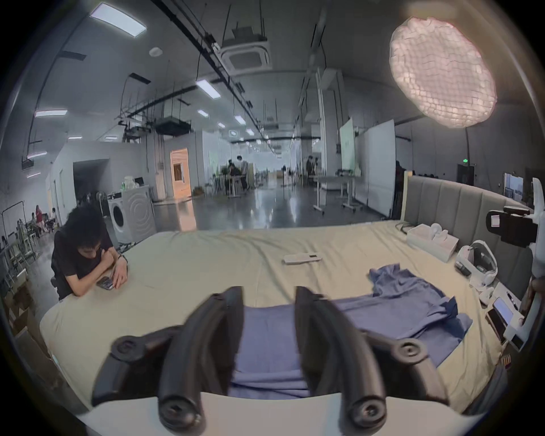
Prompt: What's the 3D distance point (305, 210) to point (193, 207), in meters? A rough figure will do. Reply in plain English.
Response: About 3.3 meters, straight-line.

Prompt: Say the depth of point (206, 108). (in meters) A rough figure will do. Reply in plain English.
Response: Close to 5.7 meters.

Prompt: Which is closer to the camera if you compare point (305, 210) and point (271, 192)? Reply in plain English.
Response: That would be point (305, 210).

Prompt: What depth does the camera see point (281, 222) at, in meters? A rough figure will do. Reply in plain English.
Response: Roughly 2.8 meters from the viewpoint.

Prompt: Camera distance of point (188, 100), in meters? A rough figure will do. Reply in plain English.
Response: Point (188, 100) sits about 4.9 meters away.

